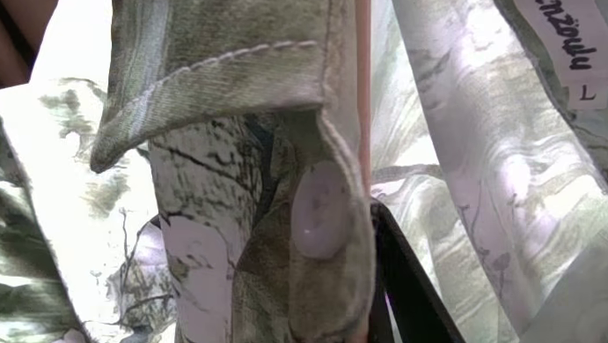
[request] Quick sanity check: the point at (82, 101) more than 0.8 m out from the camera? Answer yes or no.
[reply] no
